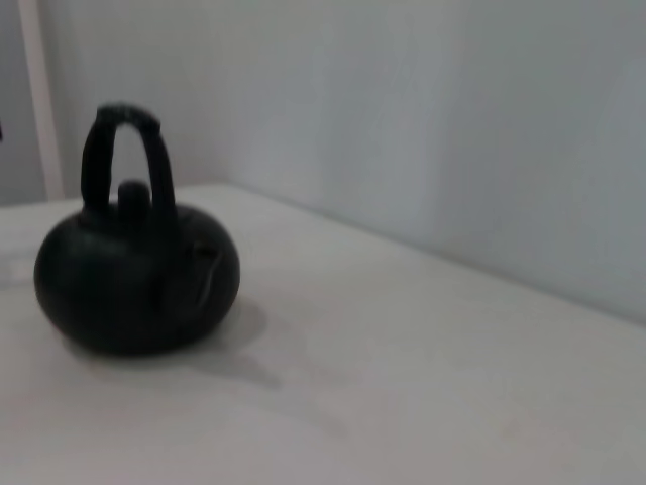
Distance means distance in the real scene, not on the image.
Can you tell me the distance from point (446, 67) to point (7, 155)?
1127 mm

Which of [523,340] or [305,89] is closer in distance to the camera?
[523,340]

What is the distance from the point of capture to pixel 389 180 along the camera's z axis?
0.64 metres

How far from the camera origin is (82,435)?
32.1 centimetres

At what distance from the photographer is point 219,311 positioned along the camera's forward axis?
40.6 centimetres

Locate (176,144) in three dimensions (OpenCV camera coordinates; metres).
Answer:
(-0.245, -0.158, 0.977)

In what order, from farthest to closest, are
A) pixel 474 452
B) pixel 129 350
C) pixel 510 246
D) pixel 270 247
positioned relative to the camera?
pixel 270 247 → pixel 510 246 → pixel 129 350 → pixel 474 452

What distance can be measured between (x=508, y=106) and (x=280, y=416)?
329 millimetres

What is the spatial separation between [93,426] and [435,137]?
39.4 cm

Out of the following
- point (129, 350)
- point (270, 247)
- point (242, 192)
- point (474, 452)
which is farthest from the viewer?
point (242, 192)

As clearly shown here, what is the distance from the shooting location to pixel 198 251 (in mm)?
335

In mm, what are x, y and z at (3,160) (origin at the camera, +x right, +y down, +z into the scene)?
(-709, -182, 1343)

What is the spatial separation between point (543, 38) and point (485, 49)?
0.174 ft

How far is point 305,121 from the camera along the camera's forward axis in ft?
2.37

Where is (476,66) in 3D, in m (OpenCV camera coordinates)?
(0.127, -0.153, 0.530)

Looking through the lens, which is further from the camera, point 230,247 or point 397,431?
point 230,247

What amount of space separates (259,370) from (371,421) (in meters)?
0.09

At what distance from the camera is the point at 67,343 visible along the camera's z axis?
1.380 ft

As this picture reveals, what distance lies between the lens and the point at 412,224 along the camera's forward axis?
0.63 m

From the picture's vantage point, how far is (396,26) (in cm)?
58.5

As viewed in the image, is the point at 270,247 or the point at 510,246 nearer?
the point at 510,246

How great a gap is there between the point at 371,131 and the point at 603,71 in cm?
24.5

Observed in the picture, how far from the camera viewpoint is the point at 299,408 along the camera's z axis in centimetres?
34.5
